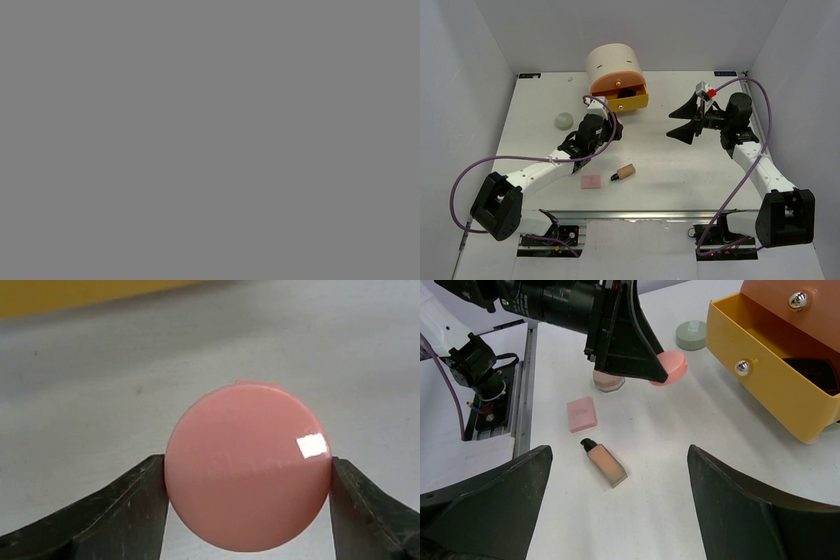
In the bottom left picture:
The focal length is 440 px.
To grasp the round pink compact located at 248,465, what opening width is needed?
Roughly 0.055 m.
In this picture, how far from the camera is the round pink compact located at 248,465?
About 0.140 m.
